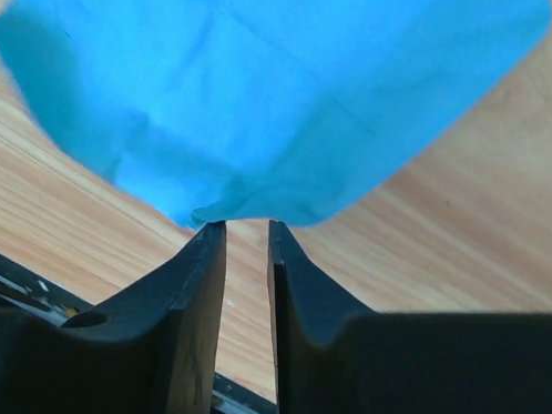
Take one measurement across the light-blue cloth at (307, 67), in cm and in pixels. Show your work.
Physical span ≈ 16.9 cm
Opposite edges: (6, 67), (511, 67)
Span in the image = 511 − 6 = 505 px
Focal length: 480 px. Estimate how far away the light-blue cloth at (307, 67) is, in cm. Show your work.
Depth = focal length × physical span / span in the image = 480 × 16.9 / 505 = 16.1 cm
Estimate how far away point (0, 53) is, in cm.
16.3
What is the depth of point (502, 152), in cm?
16.2
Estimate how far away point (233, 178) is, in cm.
17.1
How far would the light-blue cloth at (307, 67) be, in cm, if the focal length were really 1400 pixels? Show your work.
Depth = focal length × physical span / span in the image = 1400 × 16.9 / 505 = 46.9 cm
